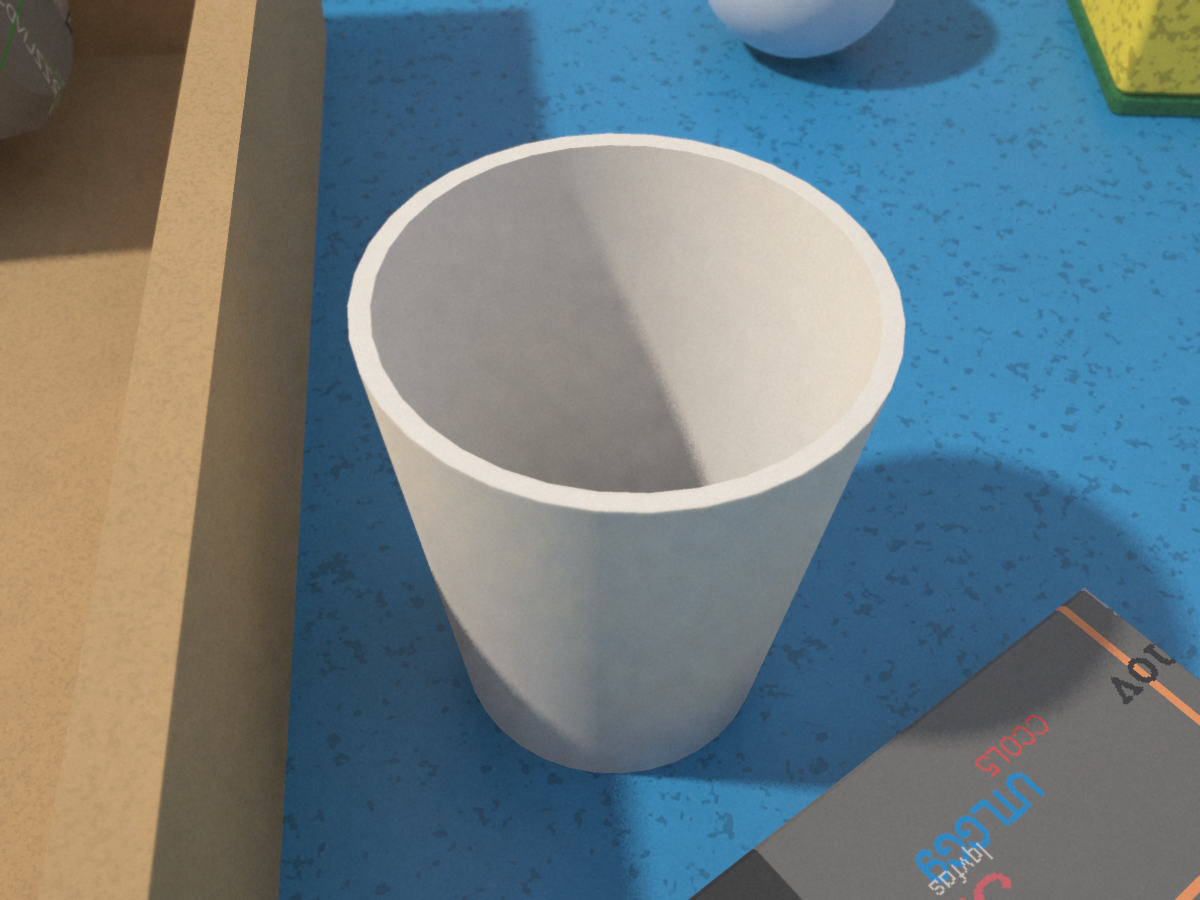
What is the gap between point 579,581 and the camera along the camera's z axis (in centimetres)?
17.9

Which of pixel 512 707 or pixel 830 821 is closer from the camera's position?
pixel 830 821

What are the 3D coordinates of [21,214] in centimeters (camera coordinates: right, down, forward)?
(-13.7, -5.6, 32.6)

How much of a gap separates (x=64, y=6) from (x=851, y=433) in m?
0.247

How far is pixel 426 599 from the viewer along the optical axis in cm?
25.8

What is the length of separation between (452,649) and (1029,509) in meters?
0.118

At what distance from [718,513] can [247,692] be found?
0.265 feet

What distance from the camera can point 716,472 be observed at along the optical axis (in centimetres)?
24.6

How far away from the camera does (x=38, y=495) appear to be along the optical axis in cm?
26.9

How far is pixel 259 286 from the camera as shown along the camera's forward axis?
23.8 cm

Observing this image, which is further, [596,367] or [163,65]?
[163,65]

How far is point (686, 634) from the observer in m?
0.193

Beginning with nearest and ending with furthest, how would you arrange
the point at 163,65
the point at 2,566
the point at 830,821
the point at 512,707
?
the point at 830,821 < the point at 512,707 < the point at 2,566 < the point at 163,65

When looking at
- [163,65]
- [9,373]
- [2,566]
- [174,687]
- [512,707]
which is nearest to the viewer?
[174,687]

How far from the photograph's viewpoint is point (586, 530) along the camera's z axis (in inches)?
6.60

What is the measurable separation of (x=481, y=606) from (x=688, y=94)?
0.694 ft

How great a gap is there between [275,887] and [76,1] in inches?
9.78

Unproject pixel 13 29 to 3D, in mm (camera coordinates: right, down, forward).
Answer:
(-127, -91, 296)

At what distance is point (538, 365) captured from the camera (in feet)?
0.772

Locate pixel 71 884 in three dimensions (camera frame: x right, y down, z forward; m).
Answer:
(-0.055, 0.045, 0.142)

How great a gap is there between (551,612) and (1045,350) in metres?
0.164

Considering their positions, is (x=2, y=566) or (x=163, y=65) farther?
(x=163, y=65)

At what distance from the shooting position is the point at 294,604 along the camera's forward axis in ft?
0.838
